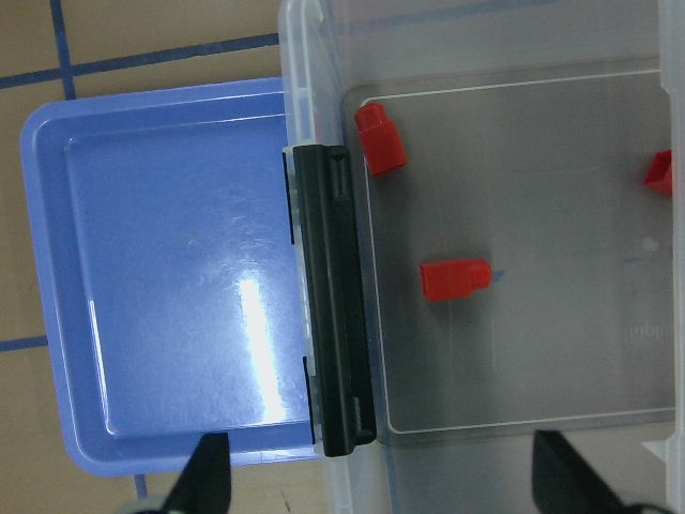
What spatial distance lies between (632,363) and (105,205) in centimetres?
50.4

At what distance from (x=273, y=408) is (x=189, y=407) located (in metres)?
0.079

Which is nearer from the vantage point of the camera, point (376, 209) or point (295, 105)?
point (295, 105)

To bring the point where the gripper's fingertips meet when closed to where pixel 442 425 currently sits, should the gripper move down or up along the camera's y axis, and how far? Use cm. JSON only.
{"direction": "down", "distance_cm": 9.9}

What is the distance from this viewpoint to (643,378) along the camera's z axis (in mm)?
452

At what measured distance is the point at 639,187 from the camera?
43.9 cm

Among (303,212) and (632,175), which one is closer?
(303,212)

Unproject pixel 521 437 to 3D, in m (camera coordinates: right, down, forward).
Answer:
(0.163, 0.169, 0.461)

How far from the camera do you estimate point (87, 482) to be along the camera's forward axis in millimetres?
478

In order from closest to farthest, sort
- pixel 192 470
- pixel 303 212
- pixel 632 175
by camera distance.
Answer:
pixel 192 470 < pixel 303 212 < pixel 632 175

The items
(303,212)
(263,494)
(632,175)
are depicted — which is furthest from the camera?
(263,494)

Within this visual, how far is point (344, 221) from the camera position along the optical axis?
287mm

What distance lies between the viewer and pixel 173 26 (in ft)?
1.453

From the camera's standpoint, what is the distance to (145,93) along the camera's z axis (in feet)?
1.381

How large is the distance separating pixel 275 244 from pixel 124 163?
156 millimetres

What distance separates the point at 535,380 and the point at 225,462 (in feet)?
1.254

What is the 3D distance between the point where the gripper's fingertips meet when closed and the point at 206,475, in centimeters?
6.1

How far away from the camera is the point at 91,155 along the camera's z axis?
45.2cm

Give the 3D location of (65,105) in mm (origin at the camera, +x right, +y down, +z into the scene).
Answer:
(-242, -130, 425)

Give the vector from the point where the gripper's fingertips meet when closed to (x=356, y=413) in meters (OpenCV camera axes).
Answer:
(-0.006, 0.034, 0.131)

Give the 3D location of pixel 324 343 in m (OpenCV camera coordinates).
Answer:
(-0.013, 0.050, 0.283)

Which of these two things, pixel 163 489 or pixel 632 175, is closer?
pixel 632 175

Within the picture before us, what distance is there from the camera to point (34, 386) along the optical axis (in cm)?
47.2

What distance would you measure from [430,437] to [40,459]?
37.8 cm

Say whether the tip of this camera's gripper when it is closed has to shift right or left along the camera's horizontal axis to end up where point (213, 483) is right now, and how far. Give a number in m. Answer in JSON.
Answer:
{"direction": "left", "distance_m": 0.046}

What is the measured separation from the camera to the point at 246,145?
44.8 centimetres

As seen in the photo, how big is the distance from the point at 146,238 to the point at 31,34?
21.1 centimetres
